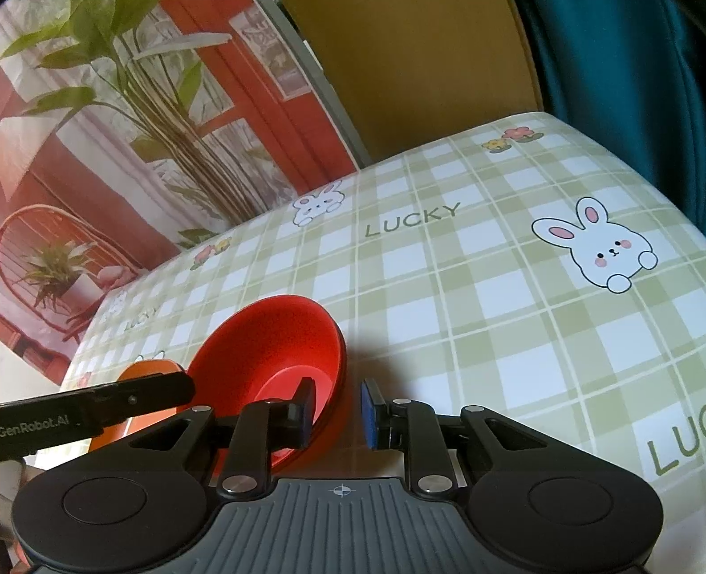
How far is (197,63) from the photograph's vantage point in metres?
0.350

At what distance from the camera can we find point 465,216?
0.280m

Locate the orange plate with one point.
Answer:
[144, 369]

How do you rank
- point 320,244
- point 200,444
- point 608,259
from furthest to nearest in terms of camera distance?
point 320,244 → point 608,259 → point 200,444

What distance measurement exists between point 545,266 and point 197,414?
0.734ft

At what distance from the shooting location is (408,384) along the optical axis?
19.9cm

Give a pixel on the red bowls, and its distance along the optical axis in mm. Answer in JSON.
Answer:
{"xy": [269, 349], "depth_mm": 218}

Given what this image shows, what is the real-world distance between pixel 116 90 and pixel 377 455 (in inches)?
22.52

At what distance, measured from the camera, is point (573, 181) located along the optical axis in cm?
24.9

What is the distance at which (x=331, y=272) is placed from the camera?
309mm

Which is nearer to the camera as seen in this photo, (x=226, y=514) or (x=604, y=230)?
(x=226, y=514)

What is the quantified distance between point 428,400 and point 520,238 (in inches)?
5.60

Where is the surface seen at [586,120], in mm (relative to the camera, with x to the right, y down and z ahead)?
(317, -229, 326)

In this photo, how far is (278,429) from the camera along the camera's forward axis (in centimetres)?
8.6

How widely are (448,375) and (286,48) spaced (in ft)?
1.392

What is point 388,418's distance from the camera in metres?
0.094

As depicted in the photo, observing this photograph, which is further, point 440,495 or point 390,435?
point 390,435

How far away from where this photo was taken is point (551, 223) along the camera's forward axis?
0.749ft

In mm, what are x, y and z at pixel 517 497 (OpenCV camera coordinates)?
(31, 38, 47)
